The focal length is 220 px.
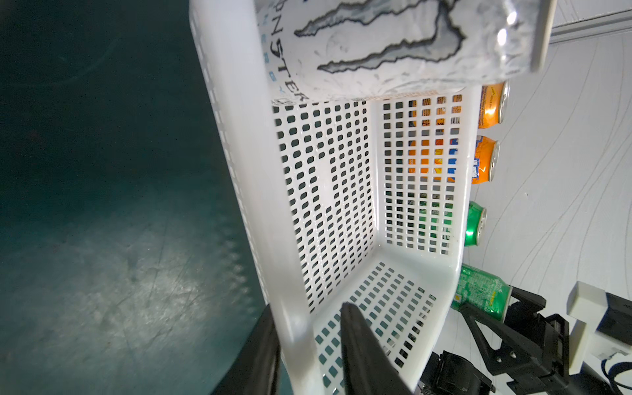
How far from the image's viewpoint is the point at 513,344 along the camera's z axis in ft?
0.897

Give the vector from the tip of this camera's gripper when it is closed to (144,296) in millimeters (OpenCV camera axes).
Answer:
(-101, 9, 37)

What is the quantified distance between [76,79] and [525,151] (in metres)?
0.876

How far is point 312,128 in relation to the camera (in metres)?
0.198

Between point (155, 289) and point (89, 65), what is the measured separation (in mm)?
116

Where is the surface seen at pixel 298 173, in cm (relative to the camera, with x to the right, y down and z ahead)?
(-1.3, -1.4, 19.5)

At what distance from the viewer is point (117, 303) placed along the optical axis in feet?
0.404

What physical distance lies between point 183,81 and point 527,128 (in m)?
0.839

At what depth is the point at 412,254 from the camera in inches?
11.75

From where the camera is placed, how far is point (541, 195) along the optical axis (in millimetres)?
596

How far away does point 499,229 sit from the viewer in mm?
652

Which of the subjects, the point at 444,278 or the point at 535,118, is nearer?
the point at 444,278

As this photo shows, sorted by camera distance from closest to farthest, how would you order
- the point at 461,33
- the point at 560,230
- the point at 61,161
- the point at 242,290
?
the point at 461,33 → the point at 61,161 → the point at 242,290 → the point at 560,230

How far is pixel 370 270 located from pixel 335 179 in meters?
0.149

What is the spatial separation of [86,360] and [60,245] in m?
0.062

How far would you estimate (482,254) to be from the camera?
0.677 meters

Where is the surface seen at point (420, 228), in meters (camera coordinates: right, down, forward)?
(0.134, 0.044, 0.277)

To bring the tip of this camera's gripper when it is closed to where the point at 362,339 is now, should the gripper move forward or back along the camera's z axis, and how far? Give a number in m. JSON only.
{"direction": "back", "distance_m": 0.024}

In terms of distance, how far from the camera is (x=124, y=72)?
0.111 metres

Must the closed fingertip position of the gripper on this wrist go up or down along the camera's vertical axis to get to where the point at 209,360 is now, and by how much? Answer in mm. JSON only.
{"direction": "down", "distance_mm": 71}

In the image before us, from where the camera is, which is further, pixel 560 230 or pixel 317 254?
pixel 560 230

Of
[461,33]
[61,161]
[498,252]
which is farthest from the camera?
[498,252]

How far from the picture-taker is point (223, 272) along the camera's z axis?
0.166 meters

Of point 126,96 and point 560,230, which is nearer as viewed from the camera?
point 126,96

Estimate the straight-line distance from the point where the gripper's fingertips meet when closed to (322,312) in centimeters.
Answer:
17.8

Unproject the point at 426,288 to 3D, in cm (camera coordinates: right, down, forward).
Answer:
(15.2, 12.3, 29.5)

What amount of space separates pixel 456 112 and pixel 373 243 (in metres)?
0.181
